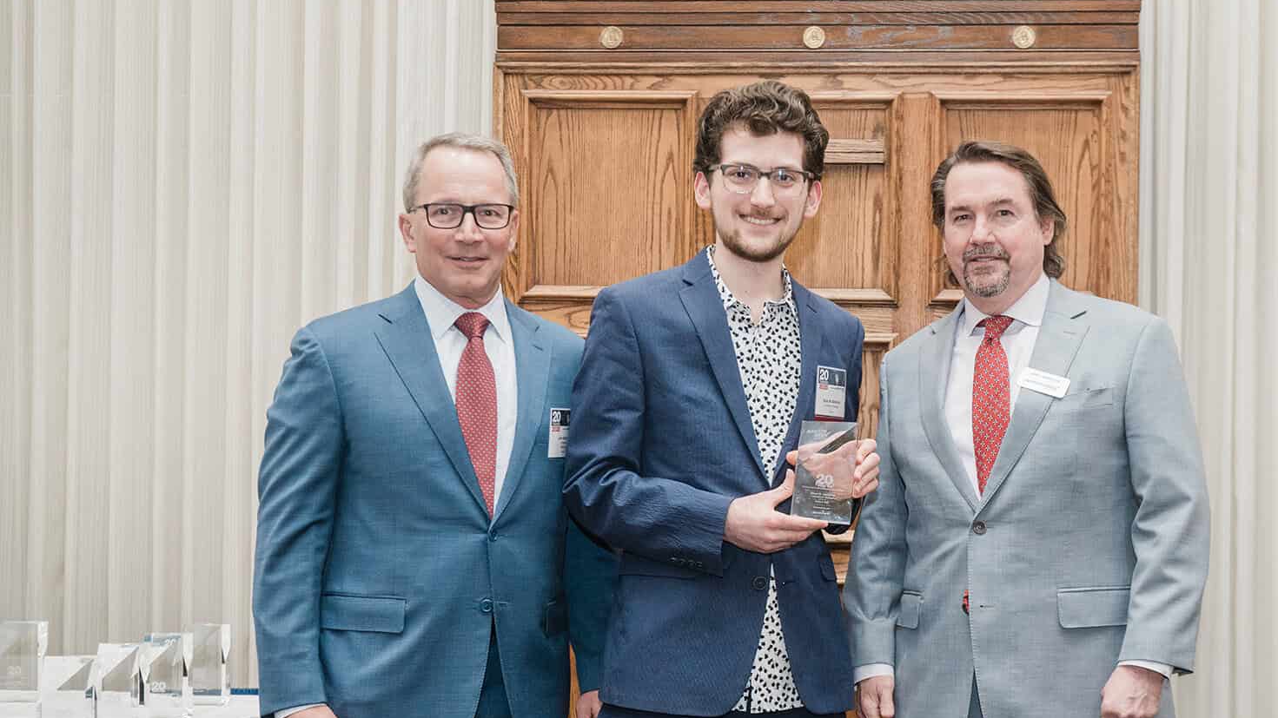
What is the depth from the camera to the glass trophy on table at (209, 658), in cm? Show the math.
Opposite edges: (210, 623), (208, 703)
Real span across the view ≈ 17.8 cm
Span in the image = √((210 − 208)² + (703 − 623)²) = 80 px
Focal length ≈ 1170 px
Depth = focal length × real span ÷ span in the image = 1170 × 17.8 ÷ 80 = 260.3 cm
